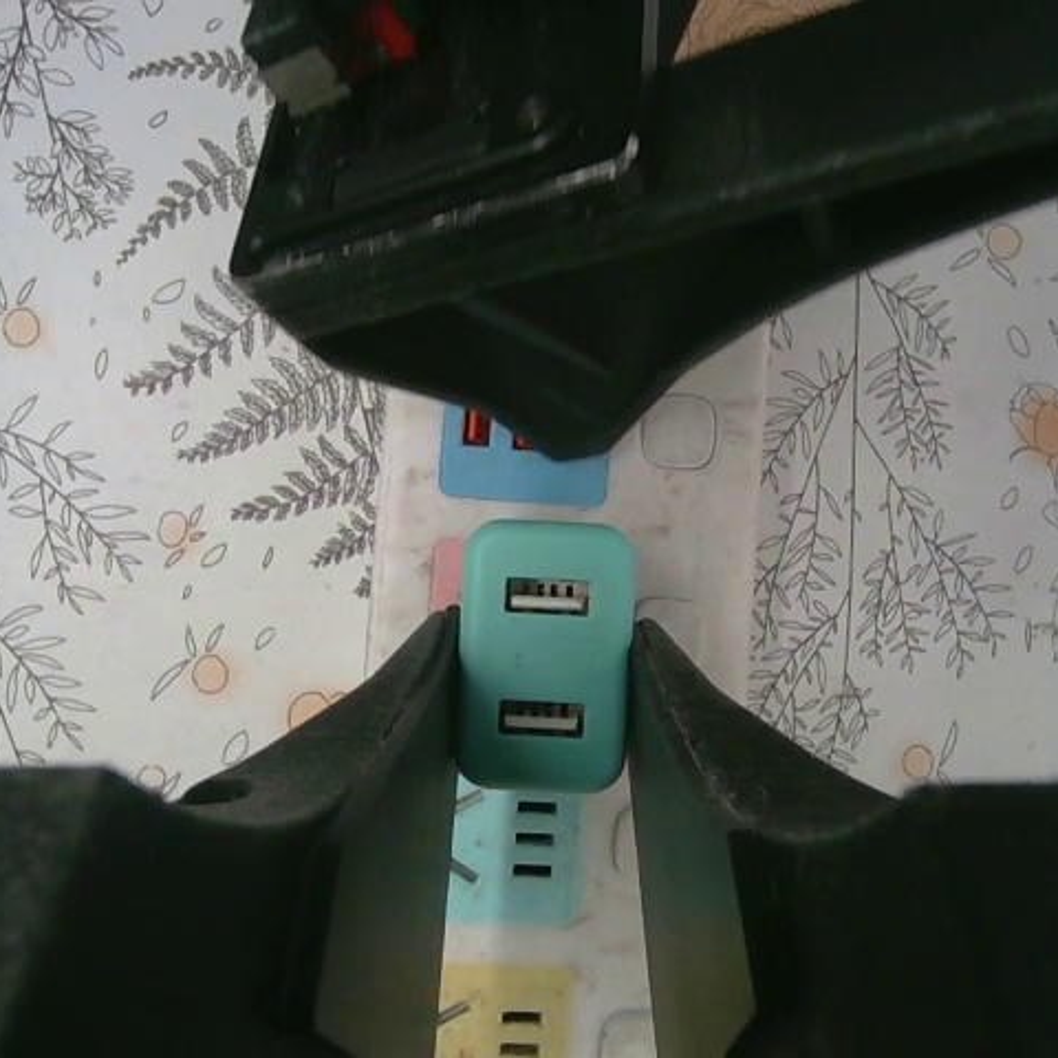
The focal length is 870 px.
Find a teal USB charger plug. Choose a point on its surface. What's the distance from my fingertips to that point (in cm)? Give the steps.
Where the fingertips would meet: at (545, 637), depth ≈ 14.9 cm
Teal USB charger plug: at (547, 585), depth ≈ 13.0 cm
Ahead = object depth − fingertip depth = 13.0 − 14.9 = -1.9 cm
Right of the fingertips ≈ 0.1 cm
Down from the fingertips ≈ -1.0 cm
Distance = √(ahead² + right² + down²) = √((-1.9)² + 0.1² + (-1.0)²) = 2.1 cm
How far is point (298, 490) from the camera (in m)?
0.199
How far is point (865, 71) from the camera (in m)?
0.077
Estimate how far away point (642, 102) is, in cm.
8.2
